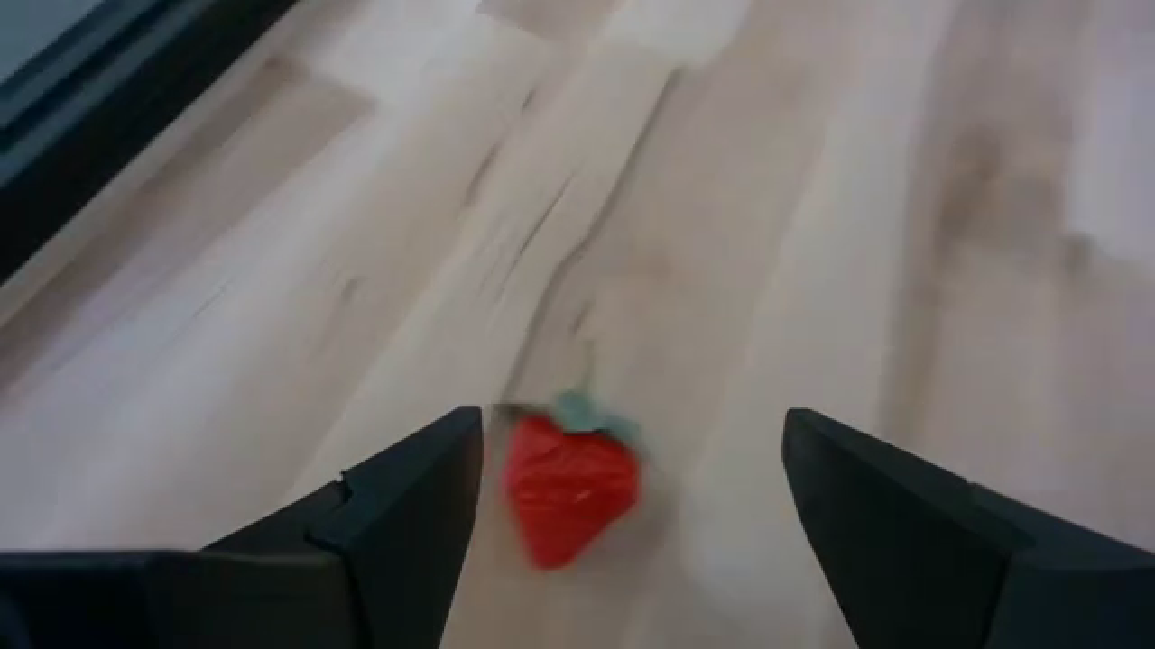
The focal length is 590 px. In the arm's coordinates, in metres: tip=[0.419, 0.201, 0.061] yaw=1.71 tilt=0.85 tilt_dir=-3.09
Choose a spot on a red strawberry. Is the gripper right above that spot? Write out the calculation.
Red strawberry: at (571, 471)
Spot straight below the gripper: (620, 463)
Error right in the image ≈ -0.011 m
Error up in the image ≈ -0.001 m
Image right, in the arm's axes = (cos(yaw), sin(yaw)) = (cos(1.71), sin(1.71)) = (-0.139, 0.990)
Image up, in the arm's axes = (-sin(yaw), cos(yaw)) = (-0.990, -0.139)
Move = error right × image right + error up × image up = -0.011 × (-0.139, 0.990) + (-0.001) × (-0.990, -0.139) = (0.003, -0.011) m
Target = tip + move = (0.419, 0.201) + (0.003, -0.011) = (0.422, 0.190) m
Distance to move = √(0.003² + (-0.011)²) = 0.011 m
Lined up (within 0.02 m)? 0.011 < 0.02, so yes
